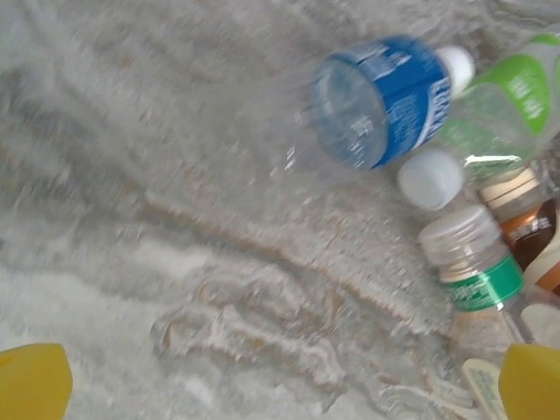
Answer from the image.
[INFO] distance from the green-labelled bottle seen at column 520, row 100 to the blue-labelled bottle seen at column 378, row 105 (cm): 10.0
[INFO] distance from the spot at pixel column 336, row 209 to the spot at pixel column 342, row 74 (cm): 8.0
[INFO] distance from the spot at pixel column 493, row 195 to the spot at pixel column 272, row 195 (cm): 14.6
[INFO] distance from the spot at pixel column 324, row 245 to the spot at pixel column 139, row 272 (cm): 10.0
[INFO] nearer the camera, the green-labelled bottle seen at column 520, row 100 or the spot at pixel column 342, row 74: spot at pixel column 342, row 74
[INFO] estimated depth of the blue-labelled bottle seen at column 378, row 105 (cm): 20.2
